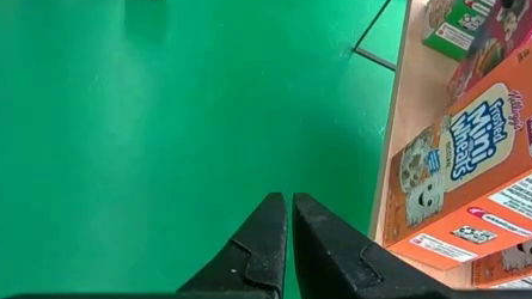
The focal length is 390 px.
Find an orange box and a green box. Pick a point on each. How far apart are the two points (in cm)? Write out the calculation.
Orange box: pixel (523, 163), depth: about 15.6 cm
Green box: pixel (462, 1), depth: about 32.2 cm
Offset across the image: about 14.2 cm
Depth offset = 32.2 - 15.6 = 16.6 cm
Distance = sqrt(offset across the image^2 + depth offset^2) = sqrt(14.2^2 + 16.6^2) = 21.8 cm
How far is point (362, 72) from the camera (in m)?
0.548
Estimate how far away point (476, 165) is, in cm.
18.3
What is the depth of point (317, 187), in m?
0.425
